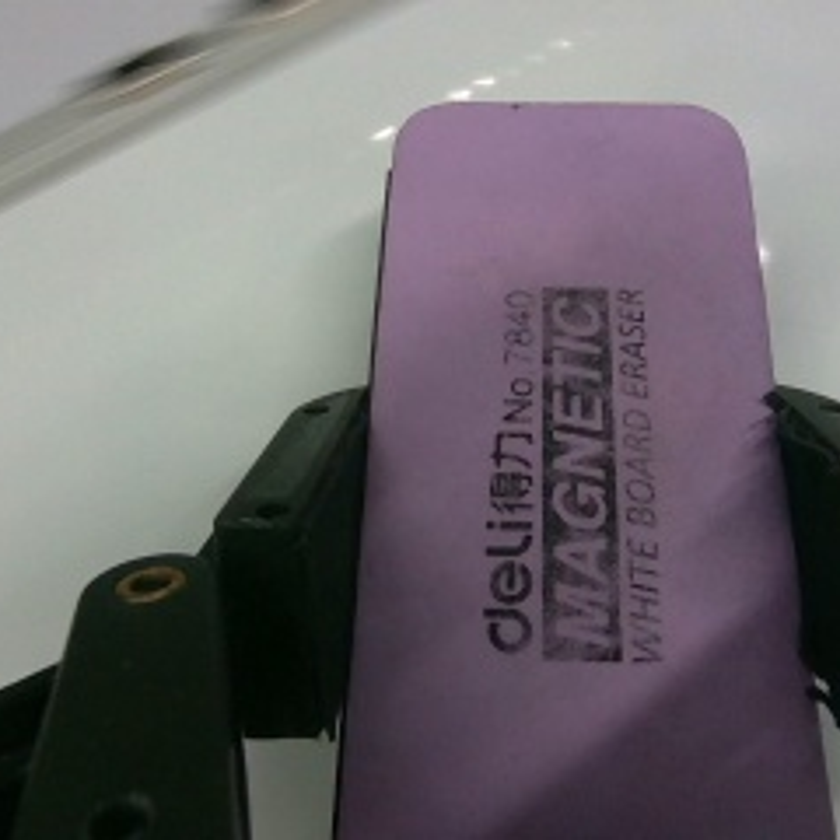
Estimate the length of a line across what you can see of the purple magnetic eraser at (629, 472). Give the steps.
Physical span ≈ 4.5 cm
Opposite edges: (369, 472), (778, 472)
Apparent span = 778 - 369 = 409 px
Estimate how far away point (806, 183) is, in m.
0.138
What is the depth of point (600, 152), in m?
0.097
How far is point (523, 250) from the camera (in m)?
0.093
